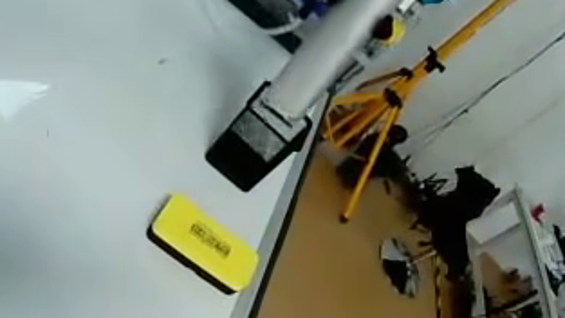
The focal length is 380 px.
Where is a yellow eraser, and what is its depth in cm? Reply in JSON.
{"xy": [183, 230], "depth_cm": 34.9}
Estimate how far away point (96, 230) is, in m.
0.312
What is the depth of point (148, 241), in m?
0.344
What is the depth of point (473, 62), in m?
2.284
